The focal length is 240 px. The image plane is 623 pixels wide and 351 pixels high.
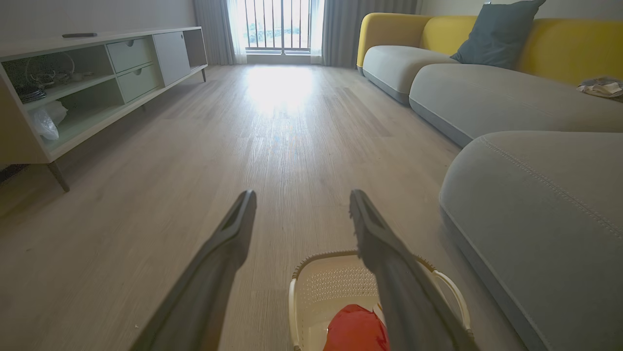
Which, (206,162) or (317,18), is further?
(317,18)

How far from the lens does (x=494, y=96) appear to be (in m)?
1.016

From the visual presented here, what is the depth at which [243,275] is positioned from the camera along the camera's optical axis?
0.620 m

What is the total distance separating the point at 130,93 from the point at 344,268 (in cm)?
137.6

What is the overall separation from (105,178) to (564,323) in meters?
1.435

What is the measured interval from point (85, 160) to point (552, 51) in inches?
94.67

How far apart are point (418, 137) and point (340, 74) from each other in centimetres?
177.0

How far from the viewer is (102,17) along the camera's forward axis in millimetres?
1419

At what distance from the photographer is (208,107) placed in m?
1.758

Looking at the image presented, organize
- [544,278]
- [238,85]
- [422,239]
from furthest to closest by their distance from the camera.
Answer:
1. [238,85]
2. [422,239]
3. [544,278]

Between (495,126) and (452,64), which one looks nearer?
(495,126)

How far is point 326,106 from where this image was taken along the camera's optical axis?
6.032ft

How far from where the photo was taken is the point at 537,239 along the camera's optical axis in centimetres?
41.8

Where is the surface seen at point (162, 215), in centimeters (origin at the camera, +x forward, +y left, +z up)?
(81.0, 50.7, -15.7)

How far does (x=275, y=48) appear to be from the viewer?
343.7 cm

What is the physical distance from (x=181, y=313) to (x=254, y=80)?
2.689 meters

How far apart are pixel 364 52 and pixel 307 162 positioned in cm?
218.7

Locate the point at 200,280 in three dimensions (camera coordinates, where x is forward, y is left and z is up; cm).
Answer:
(6.7, 3.1, -3.2)

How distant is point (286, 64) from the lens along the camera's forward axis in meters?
3.400

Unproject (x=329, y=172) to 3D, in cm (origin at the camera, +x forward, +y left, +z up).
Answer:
(104.3, -8.2, -1.6)

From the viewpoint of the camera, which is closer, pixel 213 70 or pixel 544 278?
pixel 544 278

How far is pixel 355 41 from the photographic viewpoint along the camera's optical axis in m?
3.375

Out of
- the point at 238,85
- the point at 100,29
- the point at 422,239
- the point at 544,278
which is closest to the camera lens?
the point at 544,278
